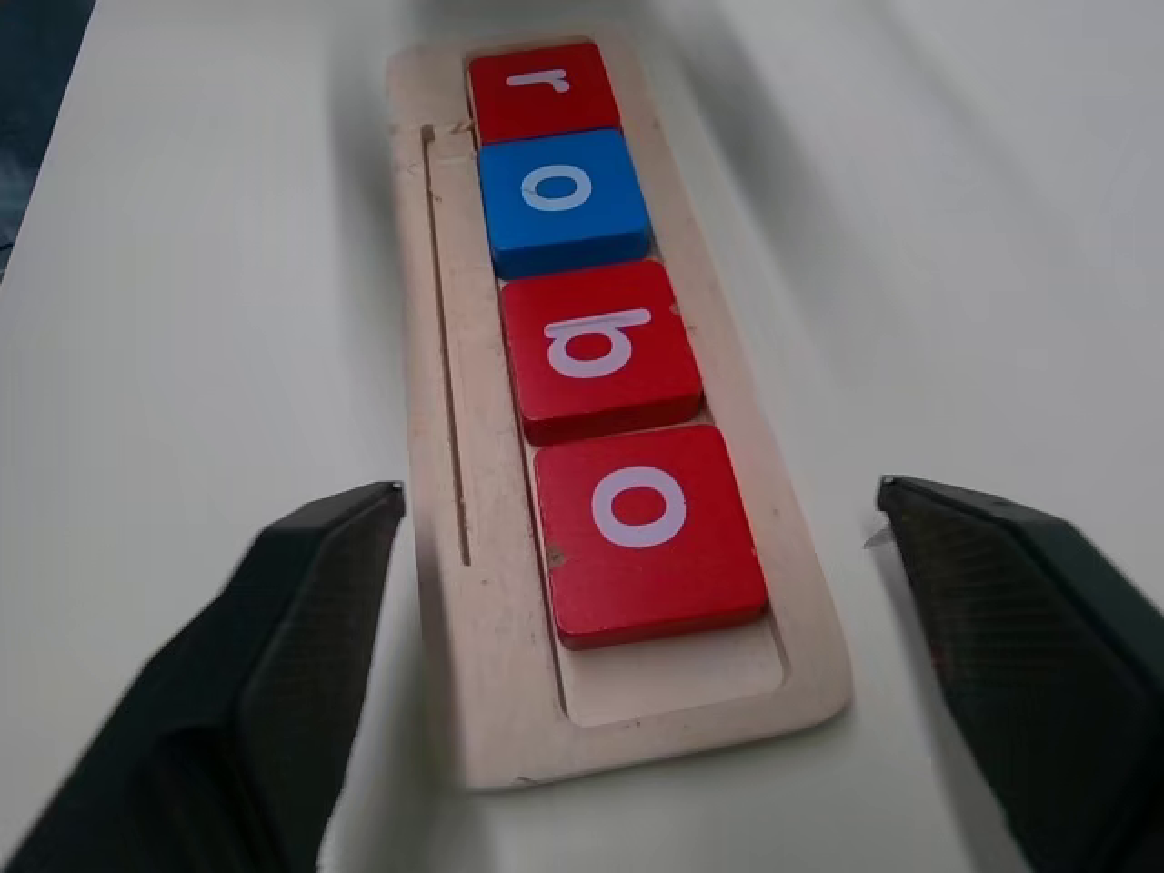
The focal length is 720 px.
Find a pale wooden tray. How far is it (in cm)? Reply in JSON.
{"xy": [535, 710], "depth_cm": 10.1}
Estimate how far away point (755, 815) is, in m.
0.099
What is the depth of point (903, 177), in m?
0.168
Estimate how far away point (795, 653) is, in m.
0.103
